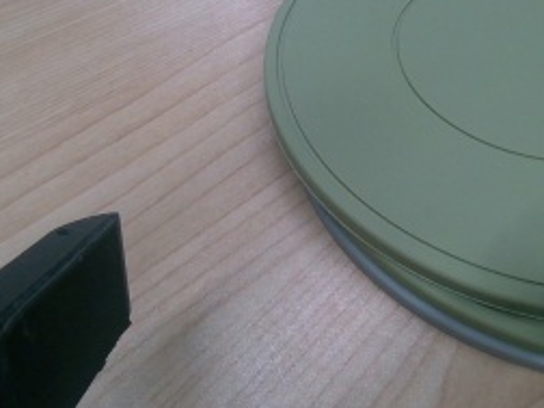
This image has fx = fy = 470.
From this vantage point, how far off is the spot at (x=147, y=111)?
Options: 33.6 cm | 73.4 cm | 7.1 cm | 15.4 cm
15.4 cm
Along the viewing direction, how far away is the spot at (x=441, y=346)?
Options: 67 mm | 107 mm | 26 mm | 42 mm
107 mm
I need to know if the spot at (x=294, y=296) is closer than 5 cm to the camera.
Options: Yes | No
No
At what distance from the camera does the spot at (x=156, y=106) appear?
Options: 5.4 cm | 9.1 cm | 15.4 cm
15.4 cm
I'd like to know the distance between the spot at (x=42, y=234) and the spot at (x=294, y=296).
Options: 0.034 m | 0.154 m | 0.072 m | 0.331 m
0.072 m
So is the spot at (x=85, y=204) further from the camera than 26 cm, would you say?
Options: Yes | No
No
